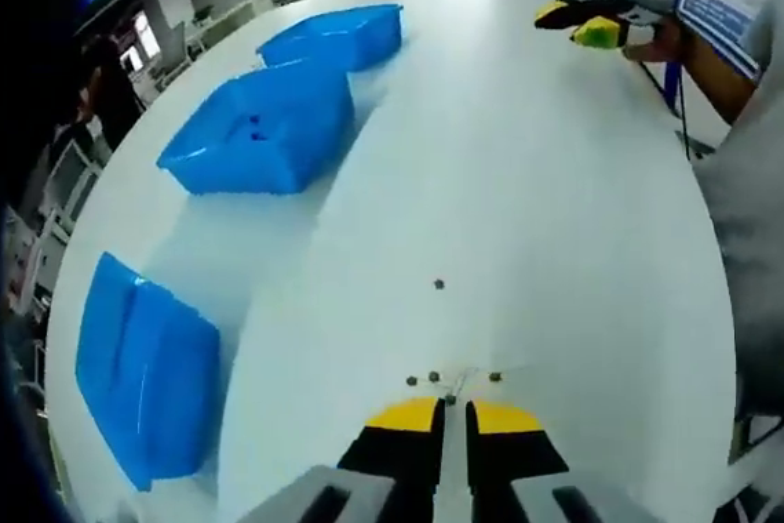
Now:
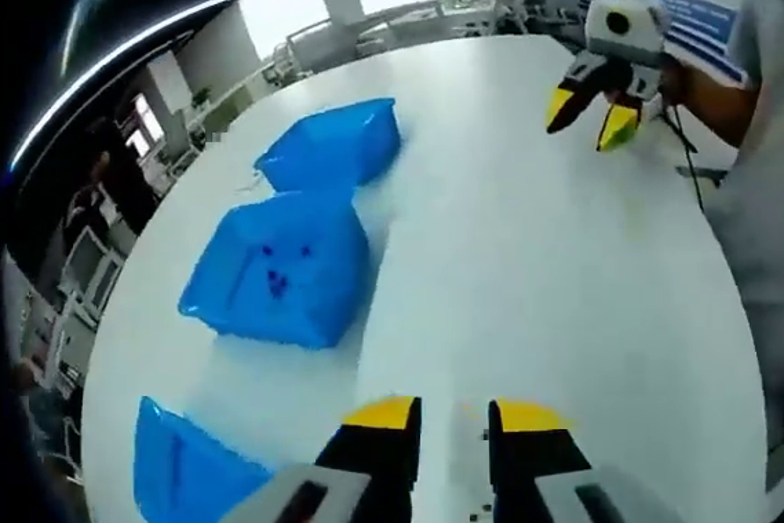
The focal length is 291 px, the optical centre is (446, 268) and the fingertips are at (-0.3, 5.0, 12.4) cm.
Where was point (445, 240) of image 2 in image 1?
[428, 118]
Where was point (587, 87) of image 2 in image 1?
[585, 7]
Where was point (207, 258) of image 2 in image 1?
[196, 118]
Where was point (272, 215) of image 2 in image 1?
[265, 86]
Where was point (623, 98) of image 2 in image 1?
[612, 17]
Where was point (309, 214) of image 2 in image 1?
[301, 82]
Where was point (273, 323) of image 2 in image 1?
[248, 170]
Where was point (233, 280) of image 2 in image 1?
[217, 143]
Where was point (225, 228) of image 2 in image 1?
[217, 93]
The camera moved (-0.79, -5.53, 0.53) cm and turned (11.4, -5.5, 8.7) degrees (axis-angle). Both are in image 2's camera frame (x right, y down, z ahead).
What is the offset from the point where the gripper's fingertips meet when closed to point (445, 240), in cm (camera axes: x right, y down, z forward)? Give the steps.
Match in image 1: (428, 118)
Lens distortion: too large to triangulate
Depth by eye ≈ 23.1 cm
Right of the camera = (x − centre x) × depth ÷ focal length = (445 − 446) × 23.1 ÷ 291 = -0.1 cm
Down from the camera = (y − centre y) × depth ÷ focal length = (240 − 268) × 23.1 ÷ 291 = -2.2 cm
From the fingertips = (right, down, depth) − fingertips = (-0.1, -2.2, 23.1) − (-0.3, 5.0, 12.4) = (0.2, -7.2, 10.7) cm
Would the fingertips close on that exact spot? no
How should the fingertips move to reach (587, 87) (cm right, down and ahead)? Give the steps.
Match in image 1: (585, 7)
Lens distortion: too large to triangulate
Depth by eye ≈ 20.1 cm
Right of the camera ≈ 12.6 cm
Down from the camera ≈ -16.2 cm
From the fingertips = (right, down, depth) − fingertips = (12.6, -16.2, 20.1) − (-0.3, 5.0, 12.4) = (12.9, -21.2, 7.7) cm
Would the fingertips close on that exact spot? no
